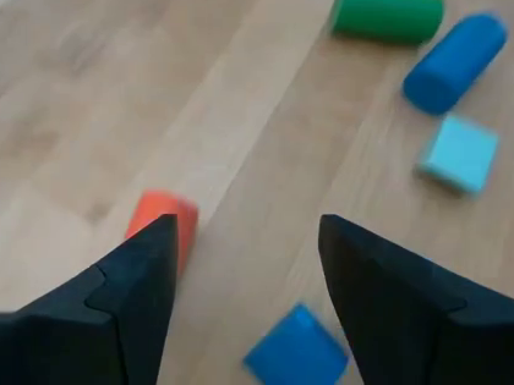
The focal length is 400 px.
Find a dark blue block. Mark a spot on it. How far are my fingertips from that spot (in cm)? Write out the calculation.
Where the fingertips would meet: pixel (246, 238), depth ≈ 11.0 cm
Dark blue block: pixel (449, 67), depth ≈ 21.7 cm
Ahead = object depth - fingertip depth = 21.7 - 11.0 = 10.7 cm
Right of the fingertips ≈ 12.2 cm
Down from the fingertips ≈ -7.5 cm
Straight-line distance = sqrt(ahead^2 + right^2 + down^2) = sqrt(10.7^2 + 12.2^2 + (-7.5)^2) = 17.9 cm
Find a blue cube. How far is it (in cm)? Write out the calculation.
Location: (458, 157)
Edge pixels: (433, 139), (490, 167)
Apparent size = sqrt((490 - 433)^2 + (167 - 139)^2) = 64 px
Real size ≈ 3.1 cm
Distance from the camera = focal length * real size / apparent size = 400 * 3.1 / 64 = 19.4 cm
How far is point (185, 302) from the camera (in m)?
0.188
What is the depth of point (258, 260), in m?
0.198
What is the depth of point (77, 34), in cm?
24.8
